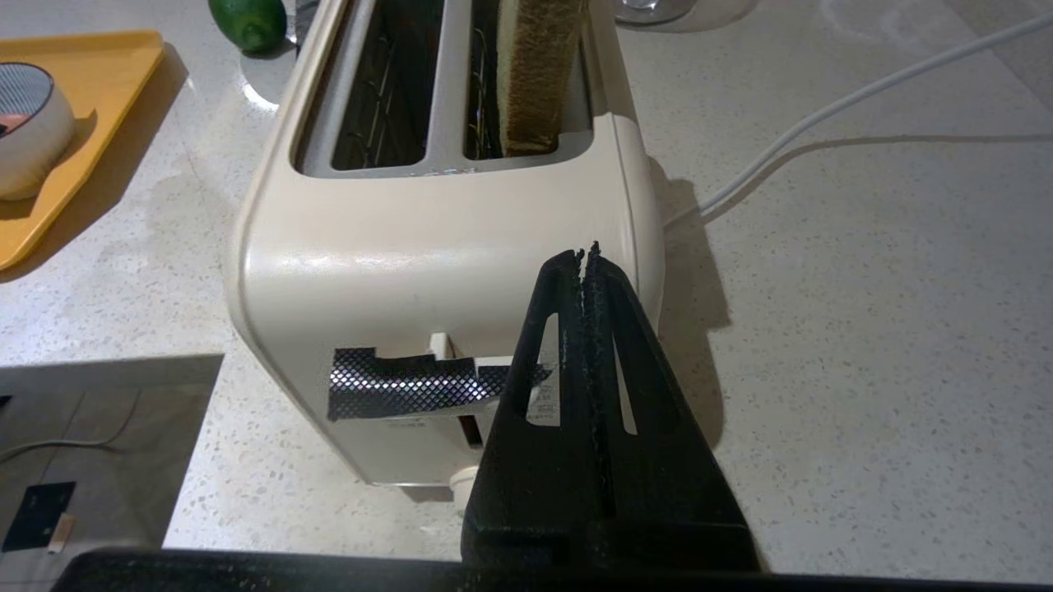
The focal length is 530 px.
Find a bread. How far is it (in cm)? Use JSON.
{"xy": [539, 23], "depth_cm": 14.0}
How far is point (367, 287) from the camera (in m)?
0.14
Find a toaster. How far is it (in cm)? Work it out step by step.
Location: (400, 231)
Edges: (231, 246), (662, 246)
Apparent span = 662 - 231 = 431 px
True span ≈ 11.9 cm
Distance from the camera = focal length × true span / apparent span = 530 × 11.9 / 431 = 14.6 cm
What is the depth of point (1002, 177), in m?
0.37
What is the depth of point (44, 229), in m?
0.37
